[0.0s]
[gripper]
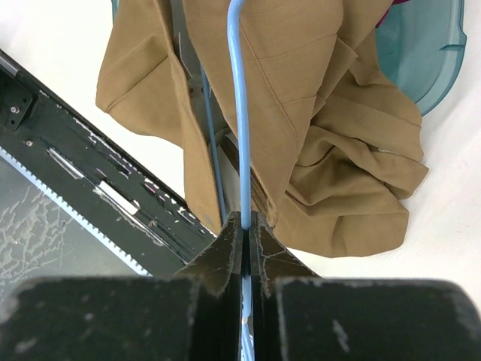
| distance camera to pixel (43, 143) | 0.50 meters |
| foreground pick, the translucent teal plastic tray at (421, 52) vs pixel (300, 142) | pixel (300, 142) |
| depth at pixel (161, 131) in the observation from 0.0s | 0.37 meters |
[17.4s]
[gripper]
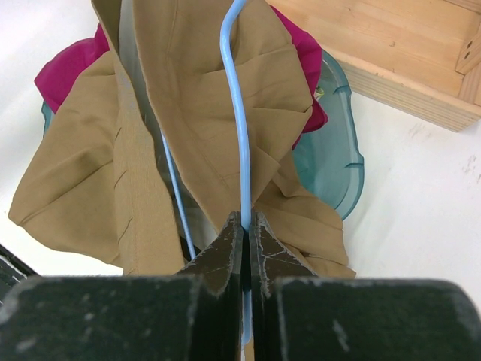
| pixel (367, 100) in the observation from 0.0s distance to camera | 0.32 meters |
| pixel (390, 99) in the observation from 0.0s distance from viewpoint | 0.32 meters |
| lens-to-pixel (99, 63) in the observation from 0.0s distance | 0.47 meters |
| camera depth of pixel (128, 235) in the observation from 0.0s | 0.48 meters |
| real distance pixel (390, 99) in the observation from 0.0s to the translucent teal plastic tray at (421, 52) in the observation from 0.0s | 0.08 meters |
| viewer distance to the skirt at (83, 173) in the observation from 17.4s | 0.35 meters |
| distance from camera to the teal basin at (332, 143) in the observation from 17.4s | 0.40 meters |
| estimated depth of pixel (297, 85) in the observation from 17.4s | 0.35 meters |
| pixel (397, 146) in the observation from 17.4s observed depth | 0.46 meters |
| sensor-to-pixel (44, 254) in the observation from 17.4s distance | 0.42 meters |
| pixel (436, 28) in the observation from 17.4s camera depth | 0.51 meters |
